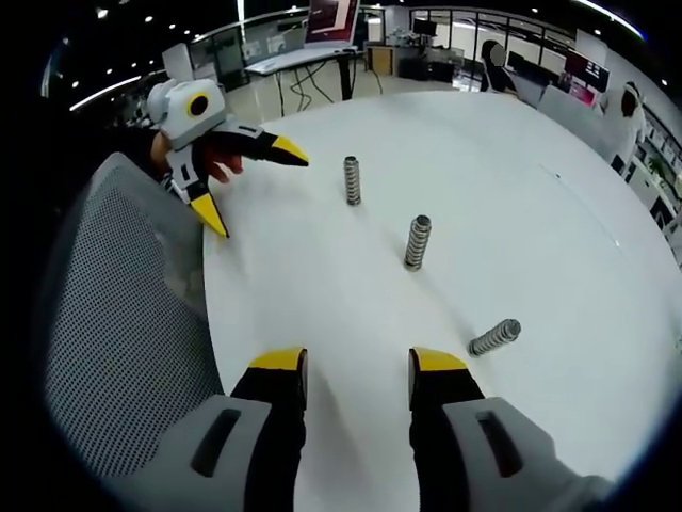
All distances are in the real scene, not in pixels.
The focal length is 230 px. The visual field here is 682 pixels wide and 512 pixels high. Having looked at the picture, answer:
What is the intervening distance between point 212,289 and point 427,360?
0.215 metres

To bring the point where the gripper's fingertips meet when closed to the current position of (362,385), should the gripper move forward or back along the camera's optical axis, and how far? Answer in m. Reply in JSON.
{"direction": "forward", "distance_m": 0.021}

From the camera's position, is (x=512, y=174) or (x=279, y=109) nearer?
(x=512, y=174)

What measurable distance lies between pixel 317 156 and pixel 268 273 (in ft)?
0.715

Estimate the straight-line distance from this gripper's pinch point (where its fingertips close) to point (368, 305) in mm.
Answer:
64

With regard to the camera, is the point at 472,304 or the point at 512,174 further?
the point at 512,174

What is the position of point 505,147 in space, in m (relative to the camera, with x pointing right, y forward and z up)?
(0.322, 0.346, 0.215)

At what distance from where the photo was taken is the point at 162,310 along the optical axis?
0.549 feet

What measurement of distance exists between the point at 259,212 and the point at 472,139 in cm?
41.0

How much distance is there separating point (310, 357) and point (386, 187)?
21.5 centimetres

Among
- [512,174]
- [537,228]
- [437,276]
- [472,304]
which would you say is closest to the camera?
[472,304]

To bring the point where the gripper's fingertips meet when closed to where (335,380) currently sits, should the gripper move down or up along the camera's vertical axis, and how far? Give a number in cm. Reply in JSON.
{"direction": "down", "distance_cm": 3.5}

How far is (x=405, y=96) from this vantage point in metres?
0.534

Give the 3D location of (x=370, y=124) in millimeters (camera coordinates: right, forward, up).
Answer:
(43, 405, 259)

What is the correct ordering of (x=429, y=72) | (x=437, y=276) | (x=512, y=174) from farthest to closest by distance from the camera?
1. (x=429, y=72)
2. (x=512, y=174)
3. (x=437, y=276)

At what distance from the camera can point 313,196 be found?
0.906 feet

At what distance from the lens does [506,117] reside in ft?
1.538

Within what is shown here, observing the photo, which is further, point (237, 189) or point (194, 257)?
point (237, 189)

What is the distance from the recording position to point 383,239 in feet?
0.743

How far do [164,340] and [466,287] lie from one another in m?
0.292

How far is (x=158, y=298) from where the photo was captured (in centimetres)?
17.0

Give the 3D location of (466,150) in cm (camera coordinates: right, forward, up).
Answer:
(20.6, 33.0, 17.8)

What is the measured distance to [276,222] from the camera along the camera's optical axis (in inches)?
10.03

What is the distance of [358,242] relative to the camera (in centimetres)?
22.6

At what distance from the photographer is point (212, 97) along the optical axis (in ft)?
0.551

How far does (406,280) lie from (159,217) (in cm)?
30.7

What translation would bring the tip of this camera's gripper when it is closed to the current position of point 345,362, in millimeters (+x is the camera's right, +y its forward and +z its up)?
(-7, 33, -22)
